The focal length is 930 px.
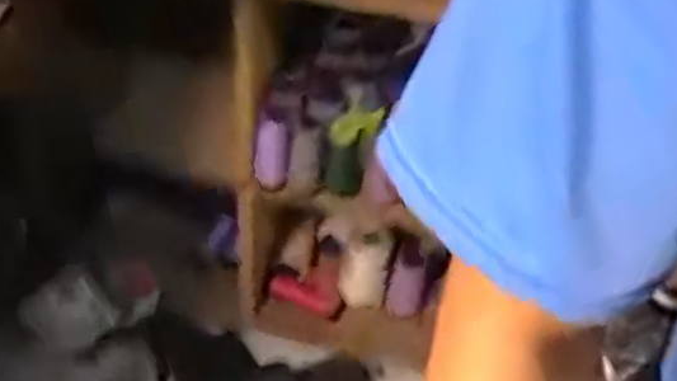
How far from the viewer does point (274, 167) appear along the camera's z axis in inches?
45.09

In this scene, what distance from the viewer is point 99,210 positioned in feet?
4.498

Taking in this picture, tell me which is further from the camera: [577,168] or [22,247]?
[22,247]

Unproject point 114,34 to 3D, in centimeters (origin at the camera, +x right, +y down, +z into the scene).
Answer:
(-29.8, -20.8, 122.2)

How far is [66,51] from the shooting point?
1216 mm

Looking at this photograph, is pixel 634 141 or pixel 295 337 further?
pixel 295 337

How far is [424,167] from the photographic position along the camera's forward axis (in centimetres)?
31.1

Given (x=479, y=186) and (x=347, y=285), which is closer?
(x=479, y=186)

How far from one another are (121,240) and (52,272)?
11.3 centimetres

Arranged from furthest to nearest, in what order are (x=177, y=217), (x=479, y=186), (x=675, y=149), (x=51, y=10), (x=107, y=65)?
1. (x=177, y=217)
2. (x=107, y=65)
3. (x=51, y=10)
4. (x=479, y=186)
5. (x=675, y=149)

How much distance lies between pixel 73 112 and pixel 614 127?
3.377 feet

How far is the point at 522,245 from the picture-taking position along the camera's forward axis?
0.997 feet

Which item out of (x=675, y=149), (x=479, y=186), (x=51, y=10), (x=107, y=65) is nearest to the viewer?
(x=675, y=149)

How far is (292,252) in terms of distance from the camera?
138.7 centimetres

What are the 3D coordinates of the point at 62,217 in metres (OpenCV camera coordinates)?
(-0.404, 0.040, 1.345)

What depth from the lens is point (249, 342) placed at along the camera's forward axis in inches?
56.44

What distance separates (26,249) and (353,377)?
0.517m

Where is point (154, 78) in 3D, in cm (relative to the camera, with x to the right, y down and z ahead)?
(-27.6, -16.8, 137.8)

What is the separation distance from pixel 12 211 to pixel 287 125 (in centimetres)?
44.5

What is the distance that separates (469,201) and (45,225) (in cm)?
113.8

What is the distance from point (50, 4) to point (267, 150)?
31.1 centimetres

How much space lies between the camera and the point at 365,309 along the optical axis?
4.437 feet

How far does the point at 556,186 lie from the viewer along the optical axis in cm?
28.6
